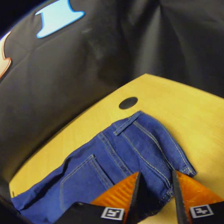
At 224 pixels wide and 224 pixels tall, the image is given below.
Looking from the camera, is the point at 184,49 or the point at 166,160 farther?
the point at 184,49

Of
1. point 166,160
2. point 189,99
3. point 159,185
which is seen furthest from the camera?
point 189,99

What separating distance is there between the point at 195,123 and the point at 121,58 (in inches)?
14.40

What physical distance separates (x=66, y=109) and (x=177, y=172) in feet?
1.288

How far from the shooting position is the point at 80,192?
6.14 inches

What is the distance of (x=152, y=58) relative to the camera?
1.528 ft

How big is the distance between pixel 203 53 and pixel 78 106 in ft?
1.855

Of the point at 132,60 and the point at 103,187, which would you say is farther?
the point at 132,60

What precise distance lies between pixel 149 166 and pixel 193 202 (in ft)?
0.276

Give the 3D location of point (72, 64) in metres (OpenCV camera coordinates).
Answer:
(-0.138, -0.166, 0.354)

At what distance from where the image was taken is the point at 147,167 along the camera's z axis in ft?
0.440

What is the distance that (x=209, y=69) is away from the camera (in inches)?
15.78

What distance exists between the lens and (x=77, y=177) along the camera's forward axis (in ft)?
0.608

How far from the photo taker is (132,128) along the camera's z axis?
0.699 ft

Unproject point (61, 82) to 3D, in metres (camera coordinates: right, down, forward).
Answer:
(-0.169, -0.104, 0.367)

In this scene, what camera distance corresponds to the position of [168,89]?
0.986ft

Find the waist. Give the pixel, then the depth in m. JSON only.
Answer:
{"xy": [140, 146], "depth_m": 0.168}

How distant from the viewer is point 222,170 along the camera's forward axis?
0.091 m
